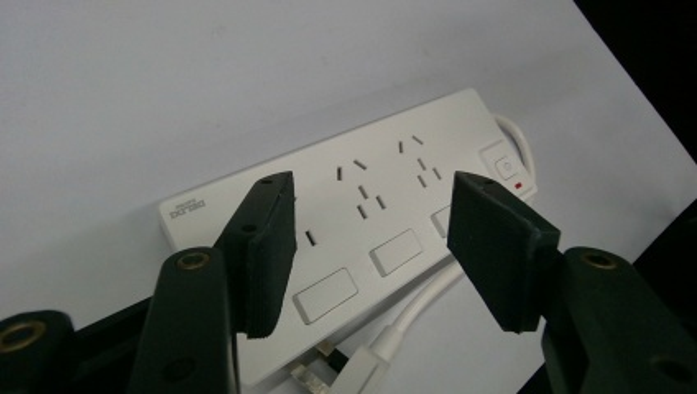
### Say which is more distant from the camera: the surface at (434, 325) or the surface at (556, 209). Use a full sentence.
As for the surface at (434, 325) and the surface at (556, 209), the farther away is the surface at (556, 209).

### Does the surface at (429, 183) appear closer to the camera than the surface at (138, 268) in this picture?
no

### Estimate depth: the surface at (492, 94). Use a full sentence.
The surface at (492, 94) is at a depth of 29.6 centimetres.

